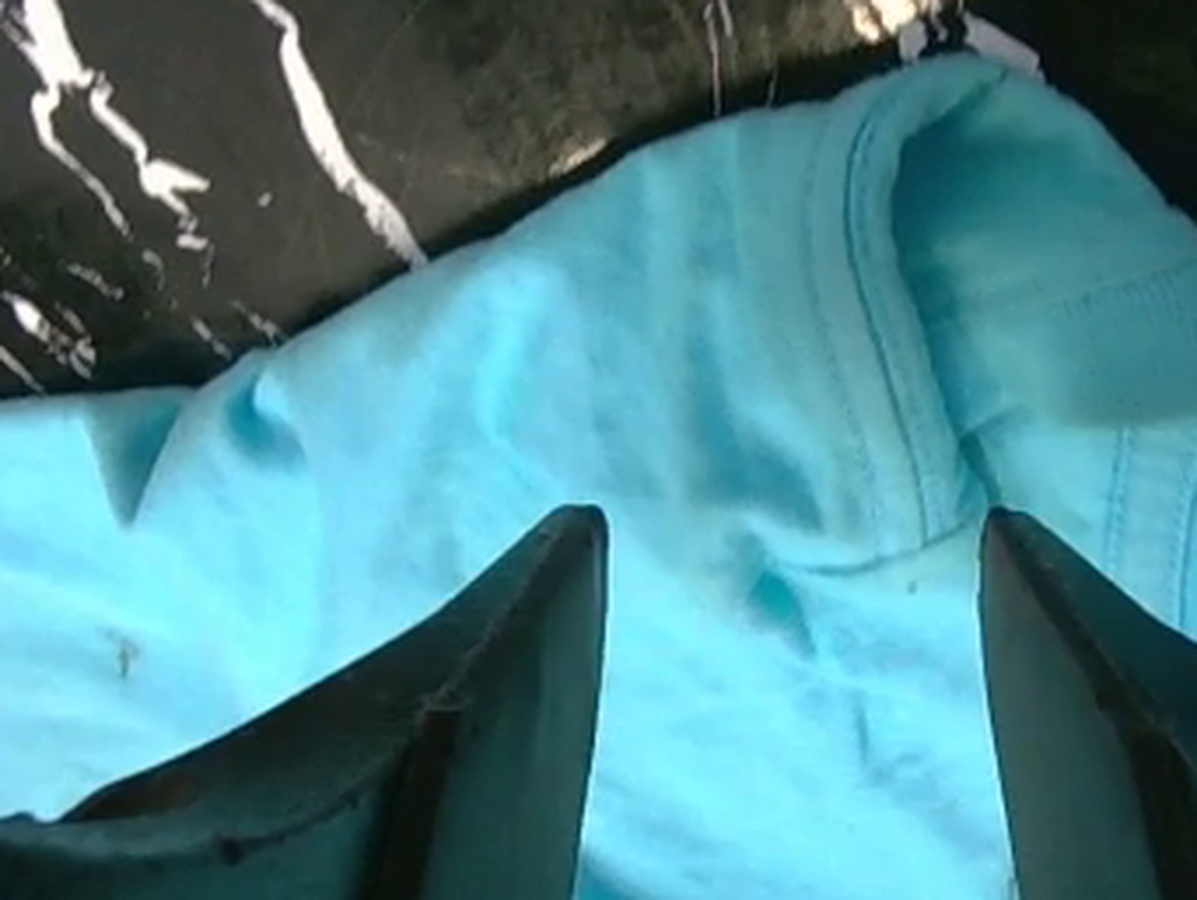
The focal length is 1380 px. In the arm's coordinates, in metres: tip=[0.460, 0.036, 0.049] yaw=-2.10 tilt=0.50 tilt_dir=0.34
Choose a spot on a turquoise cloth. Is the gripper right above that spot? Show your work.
Turquoise cloth: pixel (841, 327)
Spot straight below the gripper: (841, 461)
Error right in the image ≈ -0.001 m
Error up in the image ≈ 0.018 m
Image right, in the arm's axes = (cos(yaw), sin(yaw)) = (cos(-2.10), sin(-2.10)) = (-0.505, -0.863)
Image up, in the arm's axes = (-sin(yaw), cos(yaw)) = (0.863, -0.505)
Move = error right · image right + error up · image up = -0.001 · (-0.505, -0.863) + 0.018 · (0.863, -0.505) = (0.016, -0.008) m
New position = tip + move = (0.460, 0.036) + (0.016, -0.008) = (0.476, 0.028) m
Distance to move = √(0.016² + (-0.008)²) = 0.018 m
Lined up (within 0.02 m)? 0.018 < 0.02, so yes
